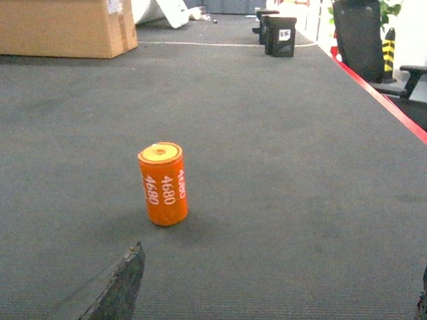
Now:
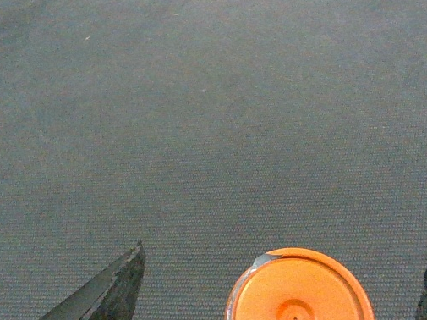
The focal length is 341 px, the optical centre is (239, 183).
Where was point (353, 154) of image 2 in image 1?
[210, 163]
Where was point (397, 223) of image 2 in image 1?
[220, 183]
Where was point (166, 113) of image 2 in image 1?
[124, 145]
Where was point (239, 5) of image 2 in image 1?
[176, 109]
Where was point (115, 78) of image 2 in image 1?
[98, 131]
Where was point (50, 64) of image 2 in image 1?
[59, 123]
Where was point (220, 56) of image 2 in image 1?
[158, 127]
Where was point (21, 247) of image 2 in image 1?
[36, 184]
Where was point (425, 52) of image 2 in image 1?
[261, 134]
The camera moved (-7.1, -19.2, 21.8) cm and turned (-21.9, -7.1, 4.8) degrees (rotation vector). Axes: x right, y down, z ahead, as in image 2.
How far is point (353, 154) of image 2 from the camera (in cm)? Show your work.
Same point in image 1: (210, 163)
Lens distortion: small
Corrected for the turn = (210, 163) rotated by (21.9, 7.1, -4.8) degrees = (244, 23)
Parallax in y = 23 − 154 = -131 px
Pixels from centre = 23 − 183 = -160 px
Depth = (focal length × move down − pixels from centre × move ahead) / parallax = (341 × (-19.2) − (-160) × 21.8) / (-131) = (-6547.2 − (-3488)) / (-131) = -3059.2 / (-131) = 23.4 cm
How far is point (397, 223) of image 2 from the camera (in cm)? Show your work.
Same point in image 1: (220, 183)
Lens distortion: small
Corrected for the turn = (220, 183) rotated by (21.9, 7.1, -4.8) degrees = (257, 46)
Parallax in y = 46 − 223 = -177 px
Pixels from centre = 46 − 183 = -137 px
Depth = (focal length × move down − pixels from centre × move ahead) / parallax = (341 × (-19.2) − (-137) × 21.8) / (-177) = (-6547.2 − (-2986.6)) / (-177) = -3560.6 / (-177) = 20.1 cm
